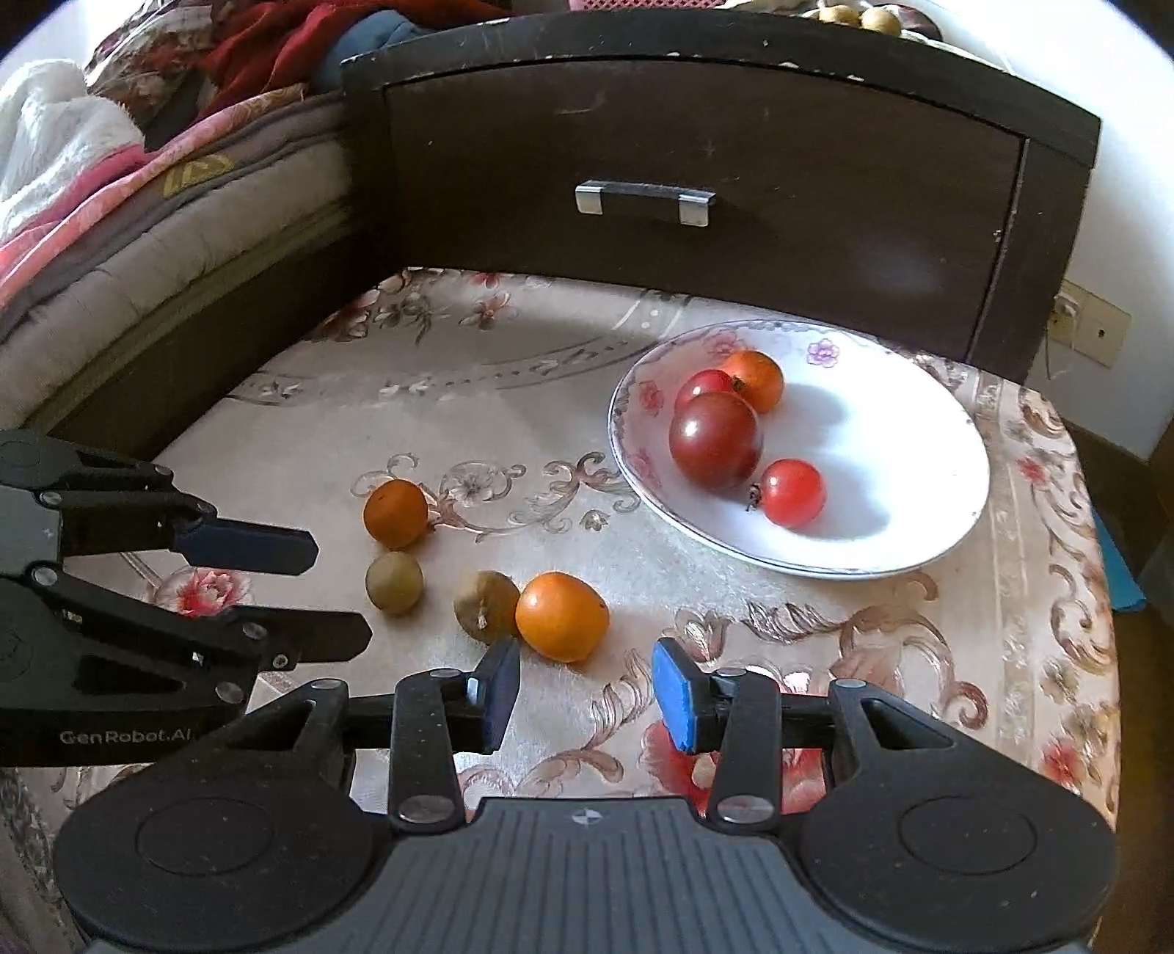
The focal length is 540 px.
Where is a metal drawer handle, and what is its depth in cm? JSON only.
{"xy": [670, 203], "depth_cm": 29.5}
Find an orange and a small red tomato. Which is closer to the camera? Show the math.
Orange: at (560, 614), depth ≈ 18.8 cm
Small red tomato: at (792, 485), depth ≈ 21.3 cm
Comparison: 18.8 < 21.3
Answer: orange
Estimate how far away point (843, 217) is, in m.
0.27
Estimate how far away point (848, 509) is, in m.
0.23
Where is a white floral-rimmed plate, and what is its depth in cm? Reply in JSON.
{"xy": [899, 455], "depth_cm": 24.6}
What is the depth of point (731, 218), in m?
0.30
